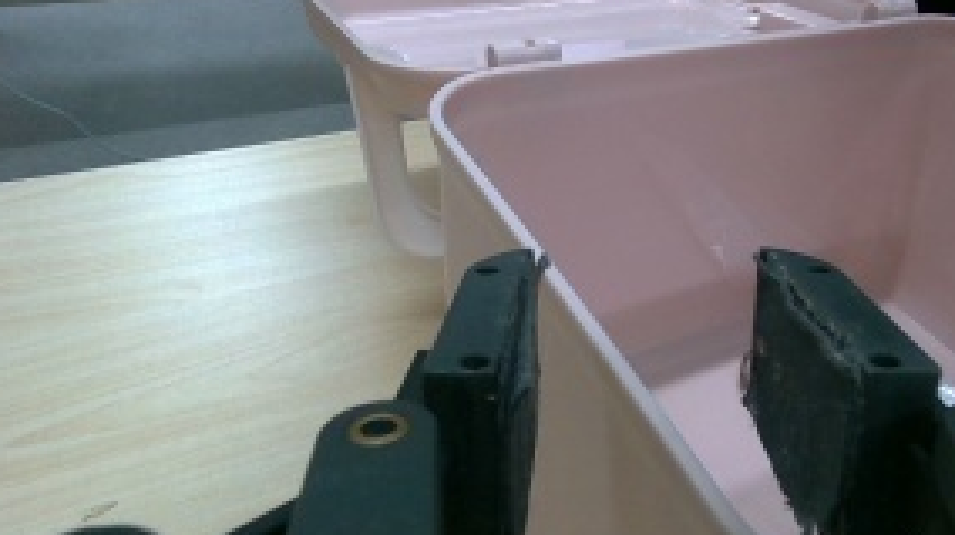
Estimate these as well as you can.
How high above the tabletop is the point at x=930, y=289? 31 mm
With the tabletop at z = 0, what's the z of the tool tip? 136 mm
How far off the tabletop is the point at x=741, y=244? 52 mm
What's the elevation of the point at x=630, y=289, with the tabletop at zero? 43 mm
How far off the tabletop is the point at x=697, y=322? 18 mm
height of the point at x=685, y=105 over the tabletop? 112 mm
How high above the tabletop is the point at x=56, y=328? 0 mm
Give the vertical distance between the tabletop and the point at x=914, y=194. 64 mm
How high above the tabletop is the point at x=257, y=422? 0 mm
